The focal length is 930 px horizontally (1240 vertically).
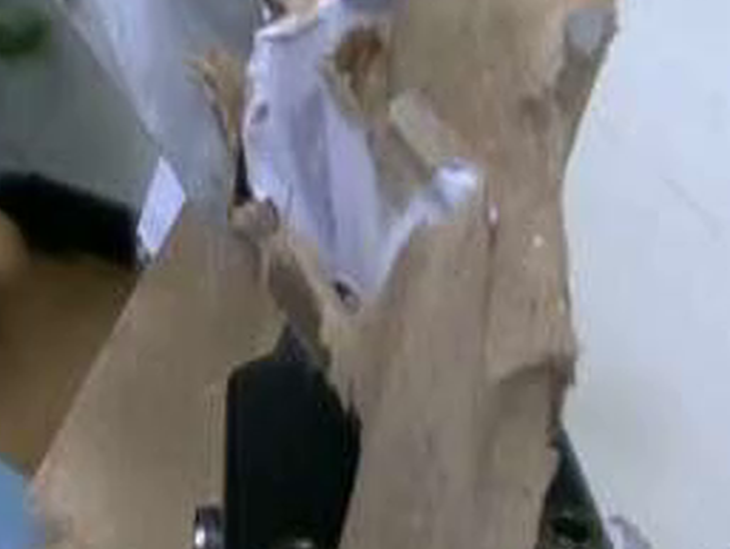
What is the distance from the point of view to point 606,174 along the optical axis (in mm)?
224

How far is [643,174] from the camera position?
0.222 meters

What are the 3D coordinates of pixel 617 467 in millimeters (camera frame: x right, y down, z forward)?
(67, 39, 251)

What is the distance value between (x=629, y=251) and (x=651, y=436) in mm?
41

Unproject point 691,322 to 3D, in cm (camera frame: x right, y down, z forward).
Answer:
(7.9, 0.9, 23.3)

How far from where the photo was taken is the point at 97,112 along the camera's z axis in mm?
1055

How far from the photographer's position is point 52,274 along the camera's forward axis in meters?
1.094

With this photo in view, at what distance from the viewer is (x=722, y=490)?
9.81 inches

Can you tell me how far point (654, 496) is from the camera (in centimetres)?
25.2

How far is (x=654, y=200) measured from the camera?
8.81 inches

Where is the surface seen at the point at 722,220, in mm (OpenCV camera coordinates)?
(82, -9, 223)

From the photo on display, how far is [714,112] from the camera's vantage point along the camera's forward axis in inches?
8.44

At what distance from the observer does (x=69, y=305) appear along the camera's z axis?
41.29 inches
